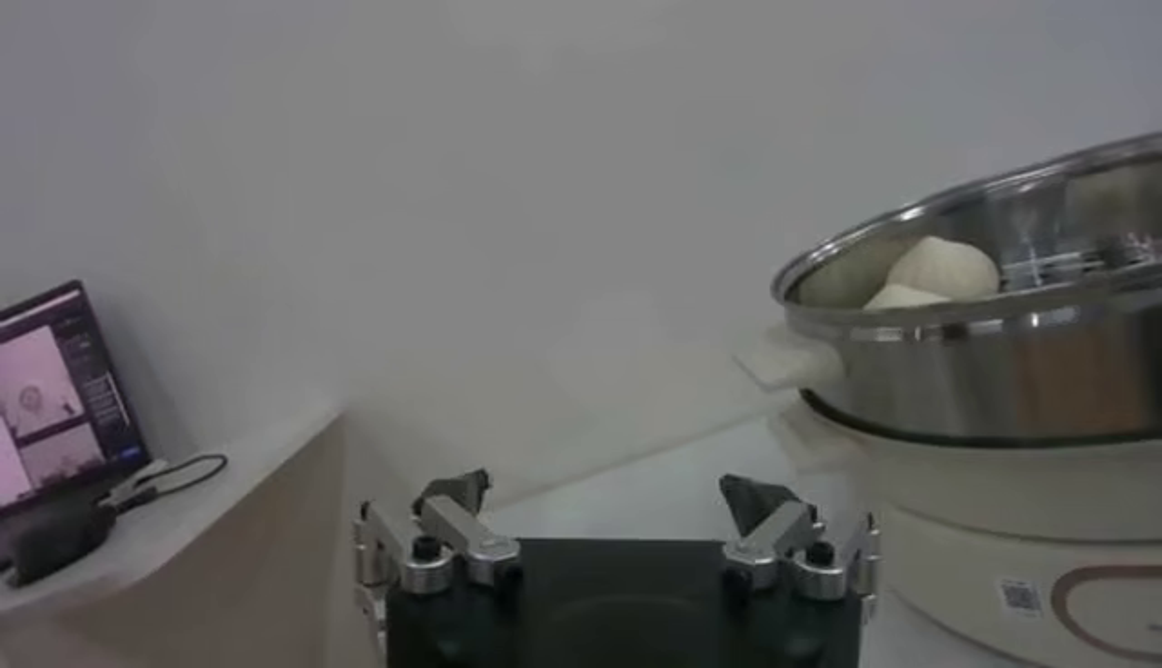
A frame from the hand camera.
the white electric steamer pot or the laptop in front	The white electric steamer pot
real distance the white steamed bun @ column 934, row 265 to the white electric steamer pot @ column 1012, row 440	8.0 inches
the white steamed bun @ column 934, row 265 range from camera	17.1 inches
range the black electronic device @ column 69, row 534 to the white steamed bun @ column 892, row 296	26.4 inches
